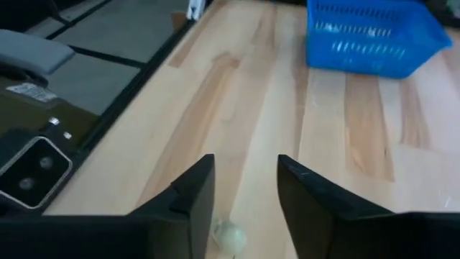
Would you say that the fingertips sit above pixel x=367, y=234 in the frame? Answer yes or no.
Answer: Yes.
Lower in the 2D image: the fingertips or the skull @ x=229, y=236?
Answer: The skull @ x=229, y=236.
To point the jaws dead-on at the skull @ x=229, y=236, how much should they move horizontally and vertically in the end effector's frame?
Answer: Left 10 mm, down 70 mm.
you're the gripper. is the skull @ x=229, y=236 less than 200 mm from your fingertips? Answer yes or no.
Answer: Yes.
